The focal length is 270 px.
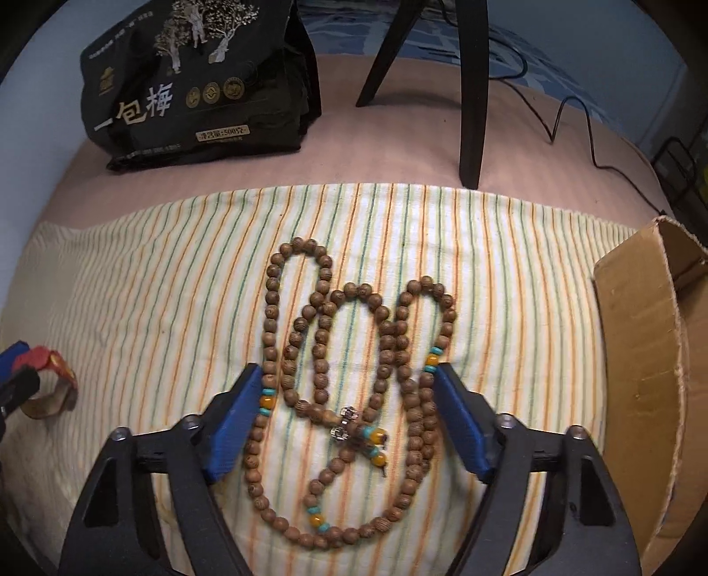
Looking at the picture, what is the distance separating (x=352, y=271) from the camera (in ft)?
0.413

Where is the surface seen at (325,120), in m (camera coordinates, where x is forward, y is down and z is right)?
(0.187, -0.140, -0.018)

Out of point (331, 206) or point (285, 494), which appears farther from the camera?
point (331, 206)

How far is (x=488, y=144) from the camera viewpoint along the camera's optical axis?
175 millimetres

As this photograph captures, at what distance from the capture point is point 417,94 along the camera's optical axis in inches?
8.08

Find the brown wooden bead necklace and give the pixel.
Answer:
(354,355)

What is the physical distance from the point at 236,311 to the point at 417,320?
8.2 centimetres

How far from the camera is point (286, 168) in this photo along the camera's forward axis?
163 mm

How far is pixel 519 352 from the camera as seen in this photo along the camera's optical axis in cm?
10.7

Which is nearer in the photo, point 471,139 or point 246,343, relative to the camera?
point 246,343

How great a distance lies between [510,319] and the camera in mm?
113

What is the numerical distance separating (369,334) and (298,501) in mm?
79

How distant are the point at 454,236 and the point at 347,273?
2.34 inches

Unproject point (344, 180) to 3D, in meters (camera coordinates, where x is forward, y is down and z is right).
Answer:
(0.155, -0.068, -0.002)

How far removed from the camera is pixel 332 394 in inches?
4.15

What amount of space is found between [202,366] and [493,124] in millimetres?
287

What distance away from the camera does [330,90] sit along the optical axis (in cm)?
21.2

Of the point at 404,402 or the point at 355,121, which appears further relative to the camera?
the point at 355,121
